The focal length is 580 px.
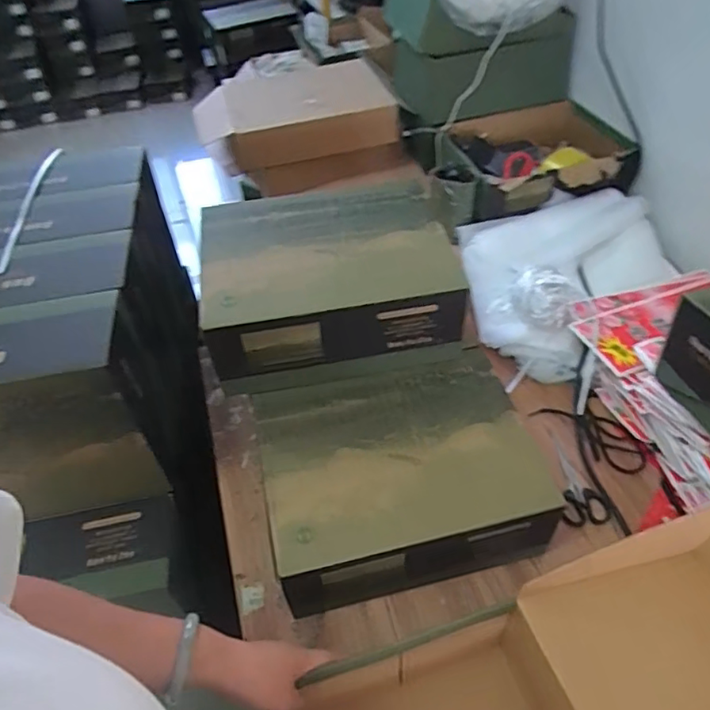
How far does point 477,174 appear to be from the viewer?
111.5 cm

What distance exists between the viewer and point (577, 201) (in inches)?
43.82

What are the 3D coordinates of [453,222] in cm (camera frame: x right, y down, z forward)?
(19.2, -25.9, 112.1)

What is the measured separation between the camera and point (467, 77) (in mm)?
1199

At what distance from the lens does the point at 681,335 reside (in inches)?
26.17

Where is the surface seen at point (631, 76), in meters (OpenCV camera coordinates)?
(0.514, -0.517, 1.068)

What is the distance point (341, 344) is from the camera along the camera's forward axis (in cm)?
72.9

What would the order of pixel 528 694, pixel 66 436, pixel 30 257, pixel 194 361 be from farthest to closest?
pixel 194 361 → pixel 30 257 → pixel 66 436 → pixel 528 694

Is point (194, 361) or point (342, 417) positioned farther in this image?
point (194, 361)

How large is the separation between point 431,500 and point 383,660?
16.9 centimetres

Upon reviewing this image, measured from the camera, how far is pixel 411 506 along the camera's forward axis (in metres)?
0.64

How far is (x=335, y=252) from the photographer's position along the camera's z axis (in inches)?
29.48

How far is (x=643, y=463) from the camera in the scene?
31.80 inches

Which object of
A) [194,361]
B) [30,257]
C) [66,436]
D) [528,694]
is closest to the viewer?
[528,694]

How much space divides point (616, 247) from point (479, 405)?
0.52 meters

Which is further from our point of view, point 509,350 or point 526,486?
point 509,350

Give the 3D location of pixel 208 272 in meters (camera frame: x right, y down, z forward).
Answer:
(-0.186, -0.105, 0.730)

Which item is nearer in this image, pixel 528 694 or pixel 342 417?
pixel 528 694

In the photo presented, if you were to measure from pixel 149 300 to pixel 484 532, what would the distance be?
536 mm

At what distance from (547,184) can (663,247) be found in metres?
0.24

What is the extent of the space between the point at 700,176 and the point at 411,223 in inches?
21.96

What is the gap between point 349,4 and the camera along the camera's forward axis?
1.95m

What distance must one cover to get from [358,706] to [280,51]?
1.71 m
